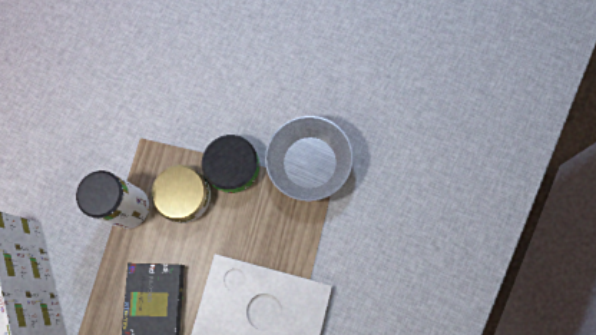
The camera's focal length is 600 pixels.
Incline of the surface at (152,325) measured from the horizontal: 0 degrees
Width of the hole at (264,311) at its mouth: 2 in
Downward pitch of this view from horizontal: 76 degrees
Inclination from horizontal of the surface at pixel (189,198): 0 degrees
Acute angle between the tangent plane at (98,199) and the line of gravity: 90 degrees
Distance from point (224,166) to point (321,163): 6 in
